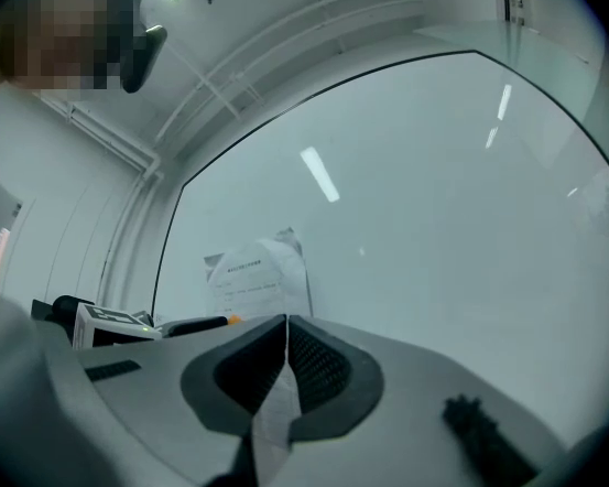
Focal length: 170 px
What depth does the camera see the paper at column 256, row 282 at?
approximately 24.5 centimetres
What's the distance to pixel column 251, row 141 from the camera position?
approximately 41.6 centimetres
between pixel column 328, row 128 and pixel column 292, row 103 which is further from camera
pixel column 292, row 103
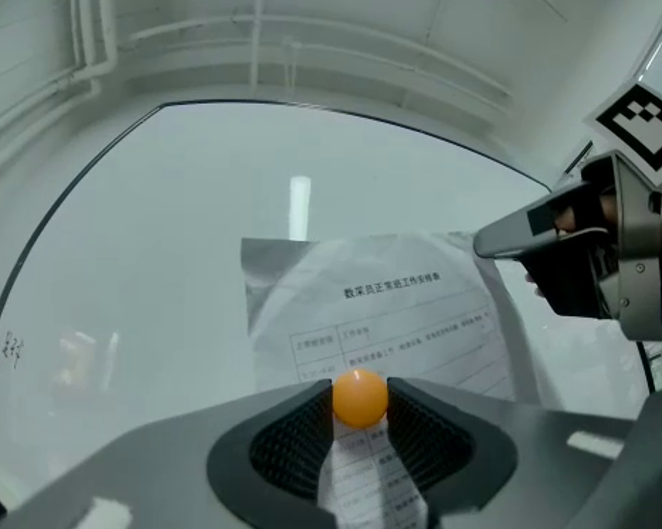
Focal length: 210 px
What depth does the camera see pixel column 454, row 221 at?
approximately 25.9 centimetres
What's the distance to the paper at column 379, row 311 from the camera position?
approximately 16.7 centimetres
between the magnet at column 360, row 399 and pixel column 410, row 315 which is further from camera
pixel column 410, row 315
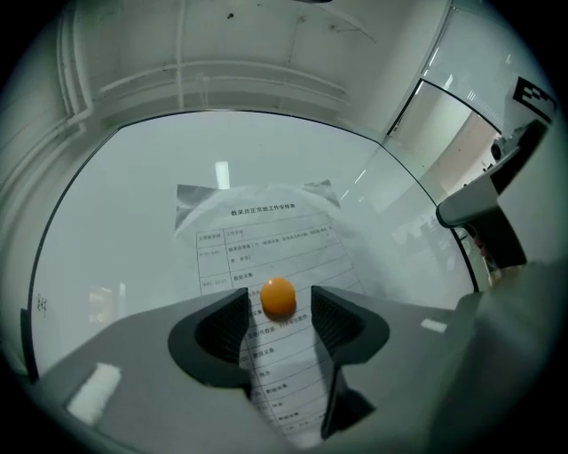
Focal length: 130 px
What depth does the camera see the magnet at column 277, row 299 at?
approximately 10.1 centimetres
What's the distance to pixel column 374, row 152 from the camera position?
approximately 44.8 centimetres
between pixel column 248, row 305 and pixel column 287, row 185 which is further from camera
pixel column 287, row 185
